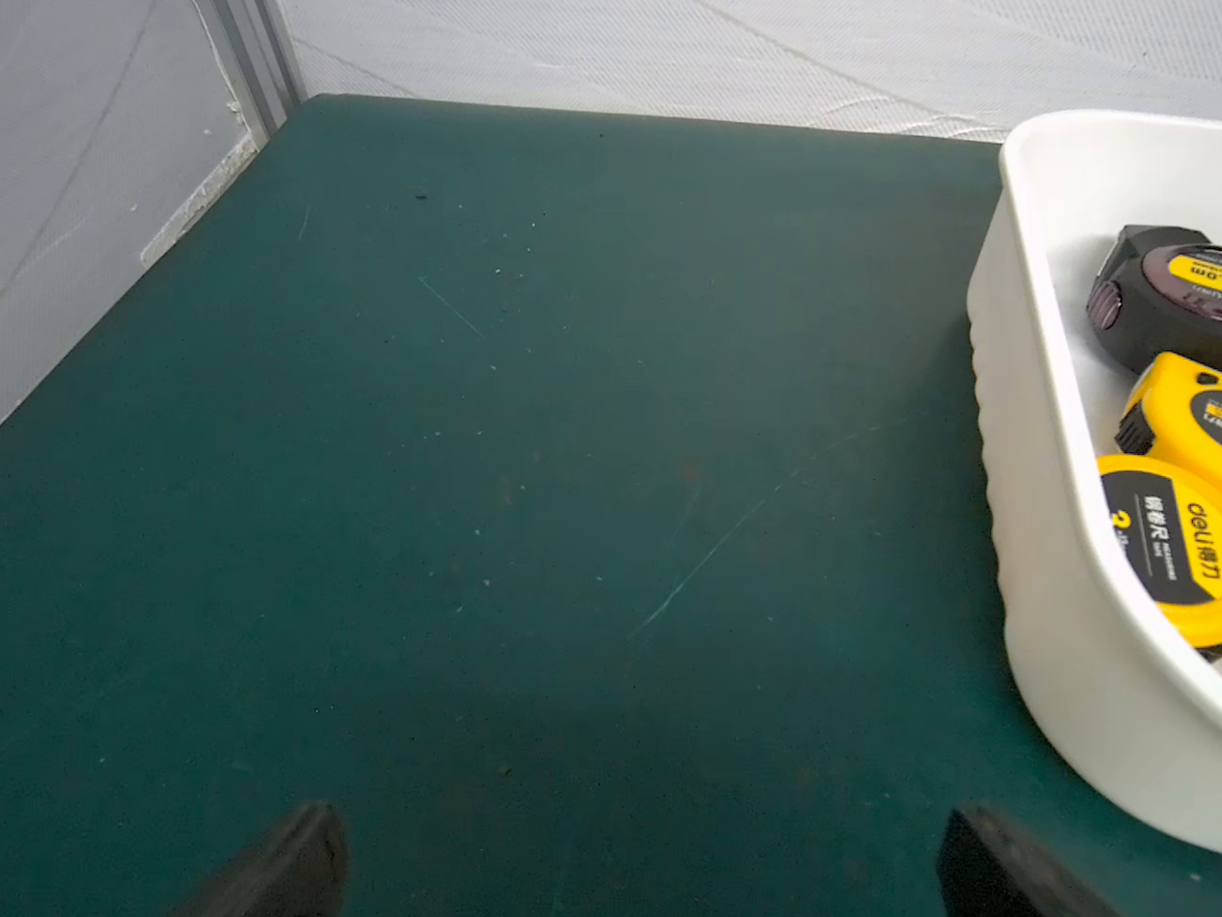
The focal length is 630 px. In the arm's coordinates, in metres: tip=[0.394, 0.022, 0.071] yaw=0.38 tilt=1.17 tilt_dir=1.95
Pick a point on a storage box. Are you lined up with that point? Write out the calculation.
Storage box: at (1127, 173)
Spot straight below the gripper: (643, 913)
Gap right in the picture ≈ 0.192 m
Gap up in the picture ≈ 0.227 m
Picture right, in the arm's axes = (cos(yaw), sin(yaw)) = (cos(0.38), sin(0.38)) = (0.929, 0.371)
Picture up, in the arm's axes = (-sin(yaw), cos(yaw)) = (-0.371, 0.929)
Move = gap right × picture right + gap up × picture up = 0.192 × (0.929, 0.371) + 0.227 × (-0.371, 0.929) = (0.094, 0.282) m
Target = tip + move = (0.394, 0.022) + (0.094, 0.282) = (0.488, 0.304) m
Distance to move = √(0.094² + 0.282²) = 0.297 m
Lined up (within 0.02 m)? 0.297 ≥ 0.02, so no
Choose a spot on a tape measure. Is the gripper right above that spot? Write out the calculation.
Tape measure: at (1202, 420)
Spot straight below the gripper: (643, 913)
Gap right in the picture ≈ 0.176 m
Gap up in the picture ≈ 0.119 m
Picture right, in the arm's axes = (cos(yaw), sin(yaw)) = (cos(0.38), sin(0.38)) = (0.929, 0.371)
Picture up, in the arm's axes = (-sin(yaw), cos(yaw)) = (-0.371, 0.929)
Move = gap right × picture right + gap up × picture up = 0.176 × (0.929, 0.371) + 0.119 × (-0.371, 0.929) = (0.119, 0.176) m
Target = tip + move = (0.394, 0.022) + (0.119, 0.176) = (0.513, 0.198) m
Distance to move = √(0.119² + 0.176²) = 0.212 m
Lined up (within 0.02 m)? 0.212 ≥ 0.02, so no
